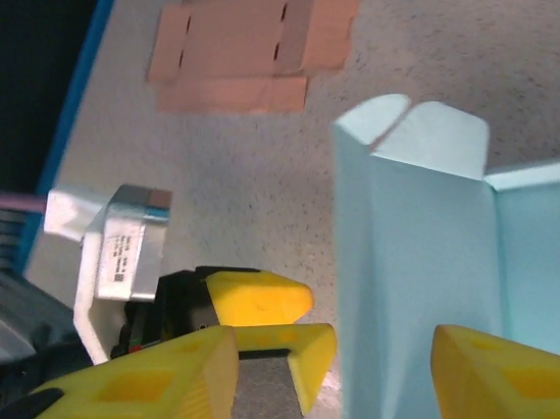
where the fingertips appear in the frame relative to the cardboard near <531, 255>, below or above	Below
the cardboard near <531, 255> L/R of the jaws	Right
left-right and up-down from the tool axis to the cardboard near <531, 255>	Right by 5.6in, down by 3.4in
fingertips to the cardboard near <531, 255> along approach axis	6.5in
